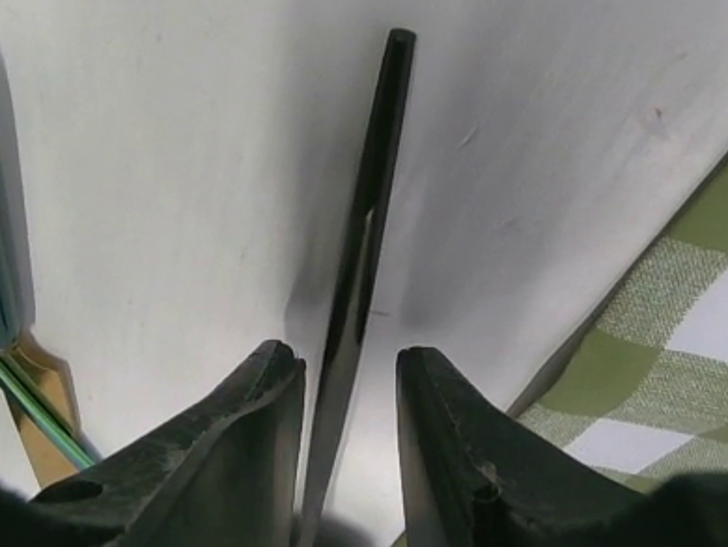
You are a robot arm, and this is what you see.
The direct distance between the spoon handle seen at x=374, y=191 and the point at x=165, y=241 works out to 0.045m.
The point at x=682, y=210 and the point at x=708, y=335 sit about 0.033m from each other.
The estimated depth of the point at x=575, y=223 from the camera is 0.124m.
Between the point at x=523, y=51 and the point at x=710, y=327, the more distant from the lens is the point at x=710, y=327.
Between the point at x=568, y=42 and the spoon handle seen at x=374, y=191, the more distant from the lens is the spoon handle seen at x=374, y=191.
